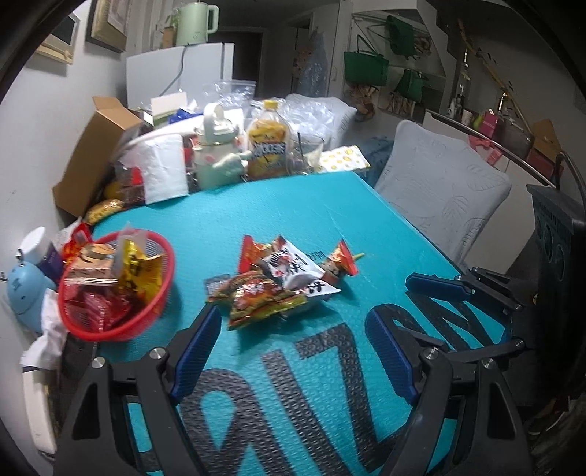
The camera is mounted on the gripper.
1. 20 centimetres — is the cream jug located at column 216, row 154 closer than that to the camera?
No
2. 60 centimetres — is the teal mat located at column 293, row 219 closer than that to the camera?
Yes
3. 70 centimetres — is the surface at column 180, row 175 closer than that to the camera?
Yes
